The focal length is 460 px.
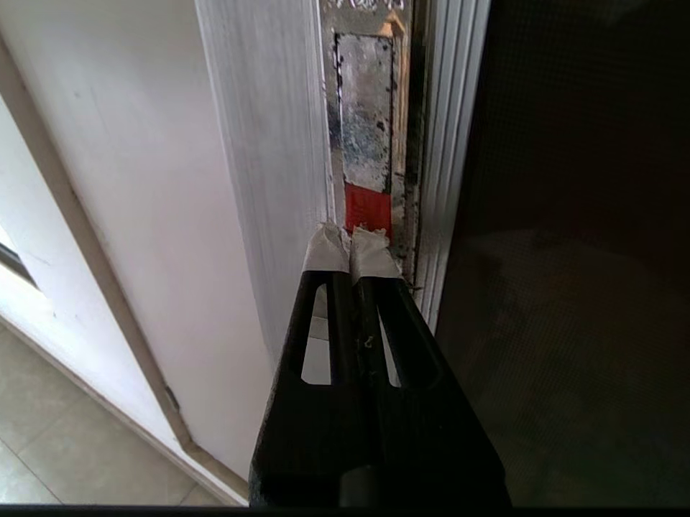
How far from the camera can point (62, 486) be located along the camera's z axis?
1.41m

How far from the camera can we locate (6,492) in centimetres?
141.1

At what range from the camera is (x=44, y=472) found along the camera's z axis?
4.748 ft

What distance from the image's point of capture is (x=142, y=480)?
4.623 feet

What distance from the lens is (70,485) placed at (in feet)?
4.63

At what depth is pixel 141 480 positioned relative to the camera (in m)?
1.41

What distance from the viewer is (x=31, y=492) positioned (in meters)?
1.39

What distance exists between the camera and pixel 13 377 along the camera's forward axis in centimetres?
170.9

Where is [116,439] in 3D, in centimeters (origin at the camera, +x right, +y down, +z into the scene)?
(-78.1, 61.5, 150.7)

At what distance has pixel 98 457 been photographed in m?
1.47
